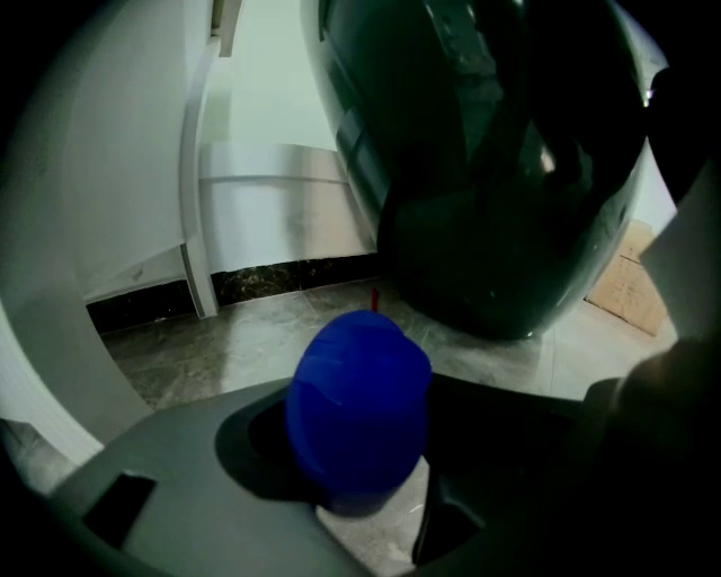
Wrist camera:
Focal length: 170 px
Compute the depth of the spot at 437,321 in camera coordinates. It's roughly 37.9 centimeters from the lens.
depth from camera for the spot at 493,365 I'd estimate 24.2 centimeters.
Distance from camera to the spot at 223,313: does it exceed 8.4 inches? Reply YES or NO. YES
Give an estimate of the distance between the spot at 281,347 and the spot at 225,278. The distance is about 27.1 centimeters.
